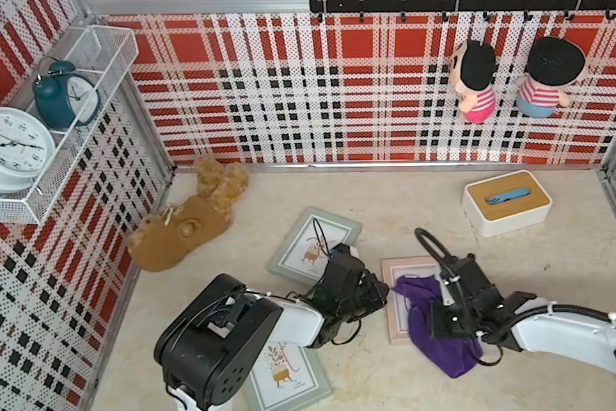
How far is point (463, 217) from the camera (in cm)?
113.8
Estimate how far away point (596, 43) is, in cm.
101.2
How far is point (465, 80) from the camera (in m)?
0.960
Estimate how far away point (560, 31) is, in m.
0.991
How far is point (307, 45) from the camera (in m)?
1.013
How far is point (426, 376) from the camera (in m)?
0.894
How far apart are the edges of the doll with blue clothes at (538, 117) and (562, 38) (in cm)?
17.0
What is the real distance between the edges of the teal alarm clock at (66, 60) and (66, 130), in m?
0.117
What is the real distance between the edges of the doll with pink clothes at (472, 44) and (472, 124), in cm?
16.7
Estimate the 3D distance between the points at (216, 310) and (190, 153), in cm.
81.9
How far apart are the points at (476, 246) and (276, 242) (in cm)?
46.5
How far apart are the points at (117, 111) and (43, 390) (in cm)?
59.2
